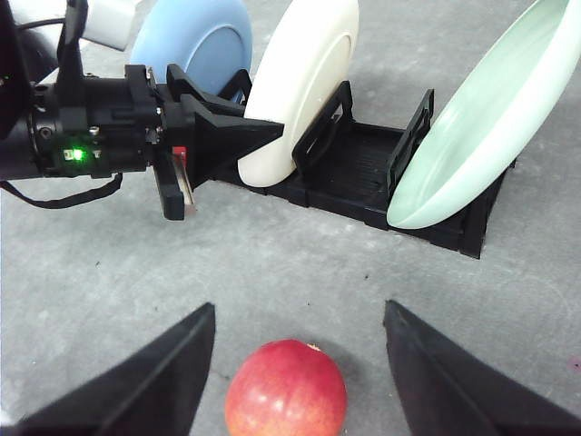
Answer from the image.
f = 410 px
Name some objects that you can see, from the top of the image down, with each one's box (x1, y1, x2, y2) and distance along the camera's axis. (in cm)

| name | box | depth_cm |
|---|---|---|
| white plate | [238, 0, 359, 187] | 30.4 |
| white plate | [387, 0, 581, 229] | 22.8 |
| blue plate | [130, 0, 252, 94] | 40.8 |
| black dish rack | [214, 81, 506, 259] | 43.2 |
| red apple | [225, 340, 347, 436] | 24.9 |

